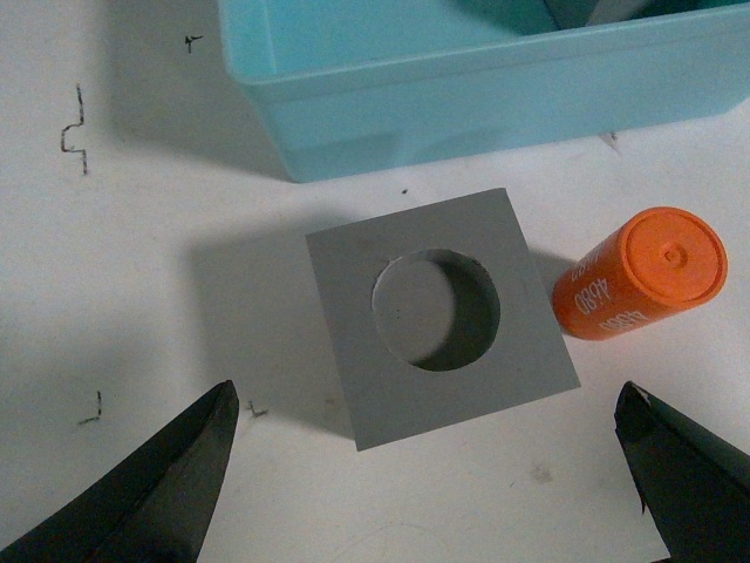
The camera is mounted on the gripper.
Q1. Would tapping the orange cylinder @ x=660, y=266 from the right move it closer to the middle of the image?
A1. yes

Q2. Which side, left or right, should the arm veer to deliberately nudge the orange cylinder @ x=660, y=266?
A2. right

